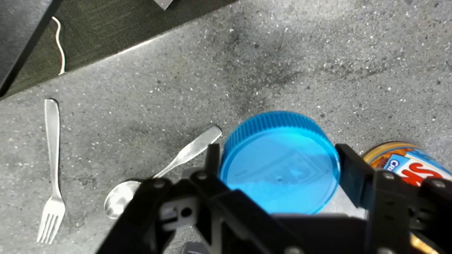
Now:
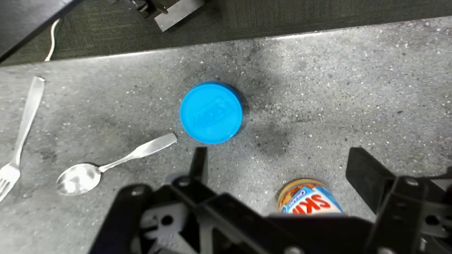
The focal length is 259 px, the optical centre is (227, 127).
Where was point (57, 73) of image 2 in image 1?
[67, 89]
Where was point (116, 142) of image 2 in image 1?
[153, 151]
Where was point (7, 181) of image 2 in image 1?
[55, 215]
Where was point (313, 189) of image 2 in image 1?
[407, 157]
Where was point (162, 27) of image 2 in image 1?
[162, 5]
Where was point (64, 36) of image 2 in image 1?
[70, 43]
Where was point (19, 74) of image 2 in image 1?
[28, 101]
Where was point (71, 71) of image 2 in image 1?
[81, 83]
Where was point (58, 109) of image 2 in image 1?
[81, 129]
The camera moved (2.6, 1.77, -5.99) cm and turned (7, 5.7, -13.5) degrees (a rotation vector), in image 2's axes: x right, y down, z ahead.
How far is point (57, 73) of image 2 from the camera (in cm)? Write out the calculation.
Match in image 1: (67, 89)
Lens distortion: small
With the camera's turn undone = (67, 89) rotated by (-7, -5.7, 13.5) degrees = (43, 78)
Shift in x = 43 - 57 = -14 px
Pixels from centre = 43 - 227 = -184 px
Depth = (focal length × move right - pixels from centre × move ahead) / shift = (259 × 2.6 - (-184) × (-5.99)) / (-14) = (673.4 - 1102.16) / (-14) = -428.76 / (-14) = 30.6 cm
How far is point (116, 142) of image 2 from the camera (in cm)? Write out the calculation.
Match in image 1: (153, 151)
Lens distortion: small
With the camera's turn undone = (153, 151) rotated by (-7, -5.7, 13.5) degrees = (115, 162)
Shift in y = 162 - 142 = 20 px
Pixels from centre = 162 - 127 = 35 px
Depth = (focal length × move down - pixels from centre × move ahead) / shift = (259 × 1.77 - 35 × (-5.99)) / 20 = (458.43 - (-209.65)) / 20 = 668.08 / 20 = 33.4 cm
